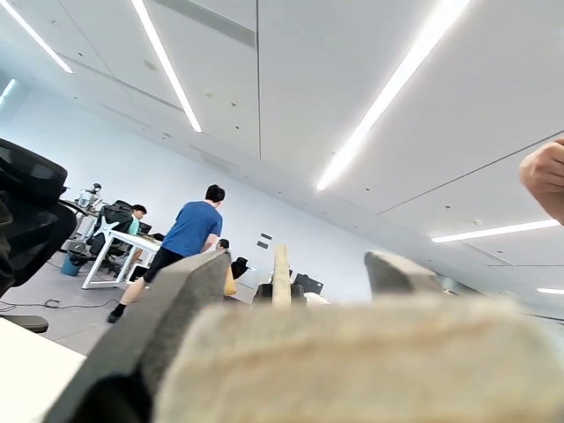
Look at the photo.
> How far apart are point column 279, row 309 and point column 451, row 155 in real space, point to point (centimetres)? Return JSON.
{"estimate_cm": 267.5}
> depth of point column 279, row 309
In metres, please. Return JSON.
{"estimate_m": 0.059}
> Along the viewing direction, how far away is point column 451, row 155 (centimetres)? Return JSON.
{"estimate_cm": 226.5}
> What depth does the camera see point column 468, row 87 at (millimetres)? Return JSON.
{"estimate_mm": 1680}
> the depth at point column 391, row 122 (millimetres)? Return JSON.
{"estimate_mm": 2195}
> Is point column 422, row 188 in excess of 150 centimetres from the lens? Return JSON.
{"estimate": true}
